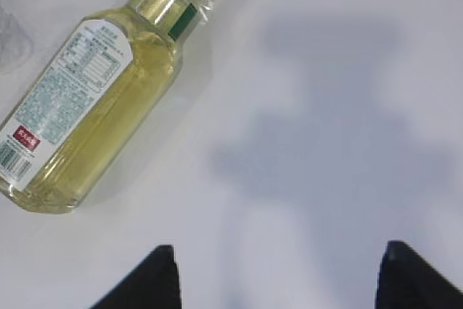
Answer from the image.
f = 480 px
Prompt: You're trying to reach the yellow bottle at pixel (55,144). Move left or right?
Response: left

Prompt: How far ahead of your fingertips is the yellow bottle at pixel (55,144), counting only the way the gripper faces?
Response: 184 millimetres

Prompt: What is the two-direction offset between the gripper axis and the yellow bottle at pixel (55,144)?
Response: 134 millimetres left; 47 millimetres down

